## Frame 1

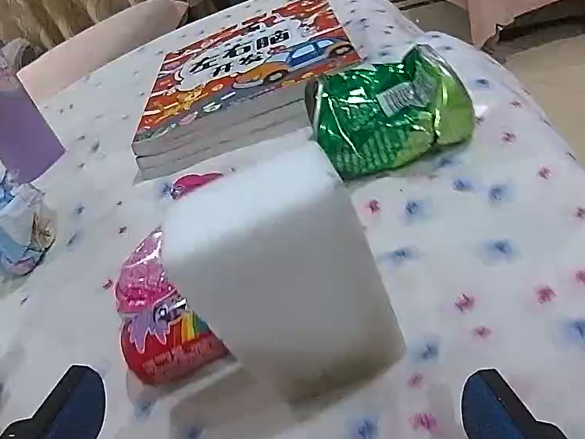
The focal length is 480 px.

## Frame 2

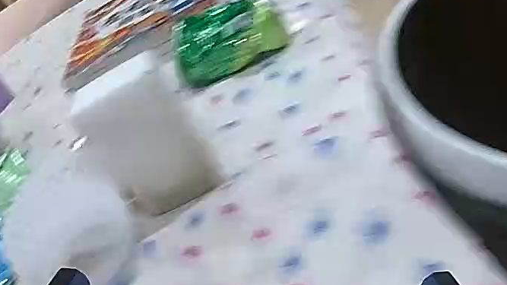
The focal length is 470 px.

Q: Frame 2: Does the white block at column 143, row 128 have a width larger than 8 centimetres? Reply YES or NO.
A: NO
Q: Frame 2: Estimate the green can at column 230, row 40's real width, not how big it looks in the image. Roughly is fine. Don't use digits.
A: Eight centimetres
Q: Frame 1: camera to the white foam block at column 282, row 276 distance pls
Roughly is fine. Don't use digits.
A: Twelve centimetres
